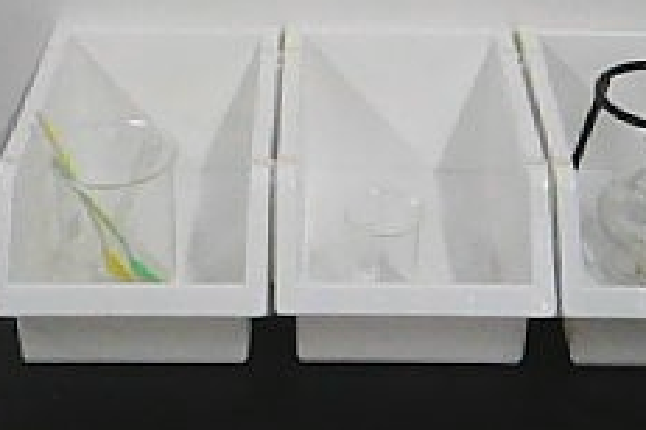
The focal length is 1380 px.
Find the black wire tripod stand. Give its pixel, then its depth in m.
(599, 104), 0.927 m
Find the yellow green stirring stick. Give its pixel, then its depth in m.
(121, 258), 0.863 m
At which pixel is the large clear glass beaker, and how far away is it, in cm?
(107, 177), 95.8 cm
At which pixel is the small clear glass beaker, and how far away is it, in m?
(381, 219), 0.904 m
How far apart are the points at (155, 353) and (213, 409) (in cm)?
4.9
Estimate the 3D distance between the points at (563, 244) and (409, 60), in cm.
21.3
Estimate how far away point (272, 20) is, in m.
0.937
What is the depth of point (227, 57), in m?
0.935
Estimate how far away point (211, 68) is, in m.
0.939
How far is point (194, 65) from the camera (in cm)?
93.8
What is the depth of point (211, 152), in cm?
96.7
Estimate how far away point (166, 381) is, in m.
0.790
